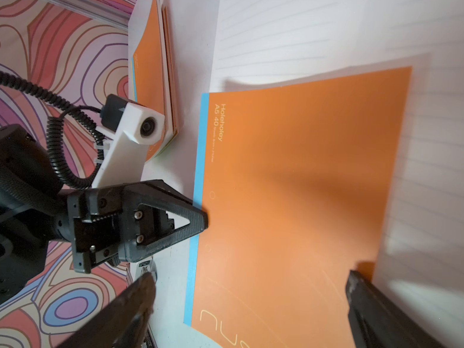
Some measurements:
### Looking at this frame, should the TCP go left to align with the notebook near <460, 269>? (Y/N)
N

